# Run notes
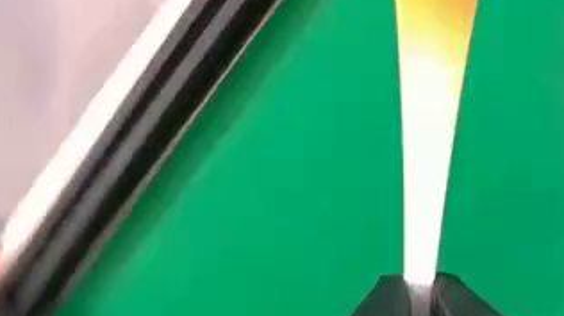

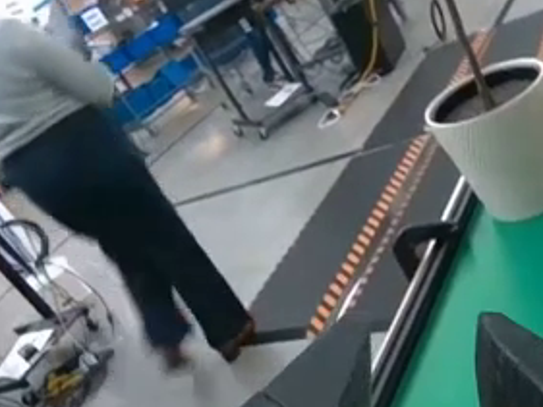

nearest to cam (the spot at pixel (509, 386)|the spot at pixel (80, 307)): The spot at pixel (509, 386).
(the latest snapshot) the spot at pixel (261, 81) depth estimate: 613.5cm.
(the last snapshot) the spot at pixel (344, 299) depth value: 260.0cm.
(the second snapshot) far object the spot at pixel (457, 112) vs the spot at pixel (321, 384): The spot at pixel (457, 112).
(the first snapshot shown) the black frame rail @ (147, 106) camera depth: 28.0cm.
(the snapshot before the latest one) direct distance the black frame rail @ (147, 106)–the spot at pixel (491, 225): 16.4cm.
